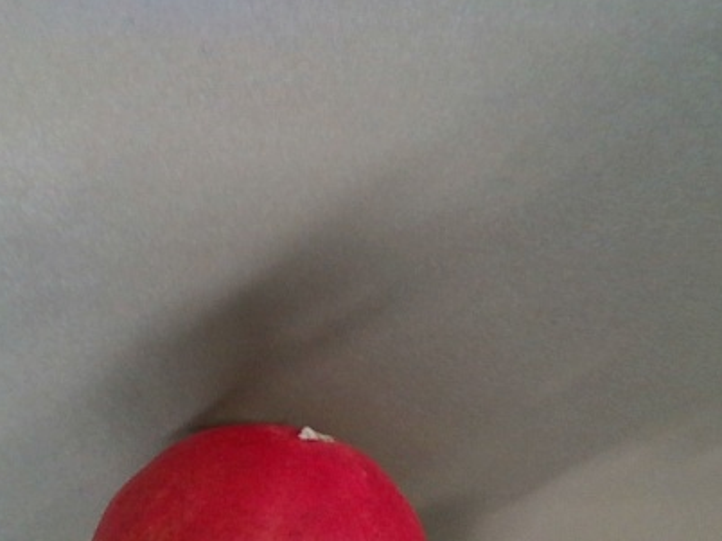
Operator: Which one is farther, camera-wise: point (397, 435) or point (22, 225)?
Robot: That would be point (397, 435).
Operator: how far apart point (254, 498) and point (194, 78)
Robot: About 8.4 centimetres, straight-line.
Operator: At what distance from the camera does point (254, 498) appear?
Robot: 12.4 centimetres from the camera.
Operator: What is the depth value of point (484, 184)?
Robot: 15.5 centimetres, roughly.
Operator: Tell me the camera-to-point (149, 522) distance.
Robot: The camera is 12.2 centimetres from point (149, 522).
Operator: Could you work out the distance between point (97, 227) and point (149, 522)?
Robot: roughly 6.4 centimetres
